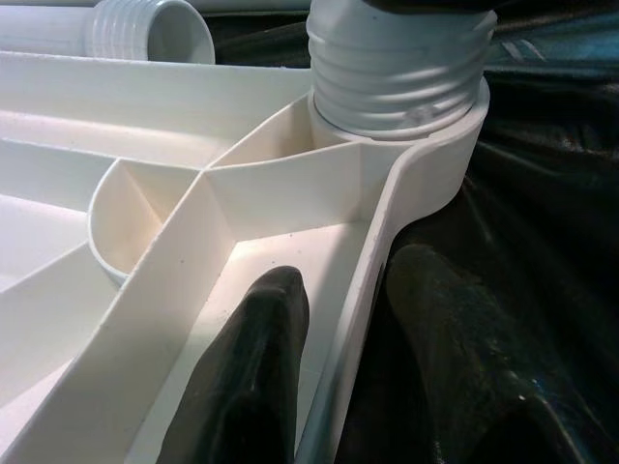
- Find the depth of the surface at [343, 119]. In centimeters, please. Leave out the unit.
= 12.4
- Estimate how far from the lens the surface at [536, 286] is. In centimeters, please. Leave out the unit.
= 12.3
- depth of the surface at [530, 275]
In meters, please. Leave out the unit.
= 0.126
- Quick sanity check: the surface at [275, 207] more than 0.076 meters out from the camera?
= Yes.
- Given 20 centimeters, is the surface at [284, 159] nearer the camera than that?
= Yes.
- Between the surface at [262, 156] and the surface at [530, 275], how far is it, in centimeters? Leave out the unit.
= 10.1
